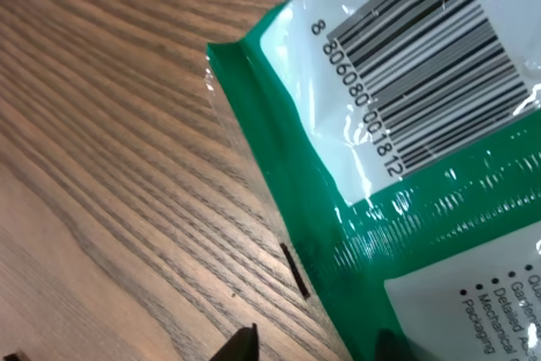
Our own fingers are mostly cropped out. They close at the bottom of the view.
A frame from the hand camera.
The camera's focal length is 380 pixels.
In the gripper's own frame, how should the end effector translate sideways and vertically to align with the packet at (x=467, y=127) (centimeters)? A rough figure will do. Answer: Go 4 cm right and 5 cm up.
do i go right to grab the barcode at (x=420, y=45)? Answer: yes
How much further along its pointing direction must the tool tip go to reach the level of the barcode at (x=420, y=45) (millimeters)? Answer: That'd be 29 mm.
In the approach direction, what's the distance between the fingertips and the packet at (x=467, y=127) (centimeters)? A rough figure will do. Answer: The packet at (x=467, y=127): 2 cm.
